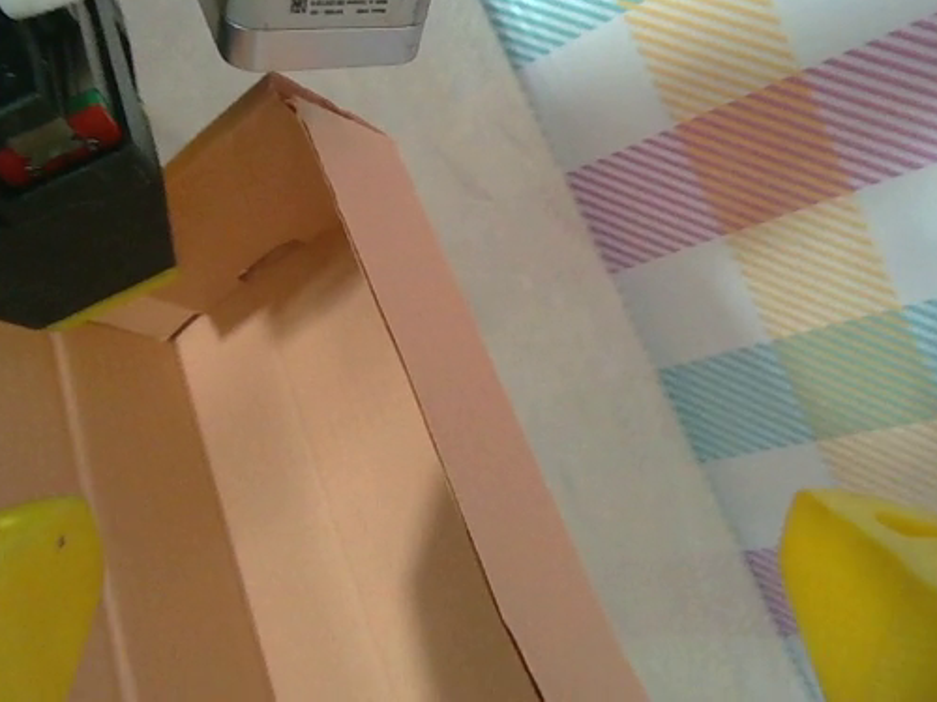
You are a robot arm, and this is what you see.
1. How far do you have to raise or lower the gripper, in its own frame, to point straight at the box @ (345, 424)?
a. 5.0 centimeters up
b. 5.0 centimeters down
b
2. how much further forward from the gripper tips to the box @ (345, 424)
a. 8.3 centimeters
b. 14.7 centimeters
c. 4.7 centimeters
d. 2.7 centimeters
a
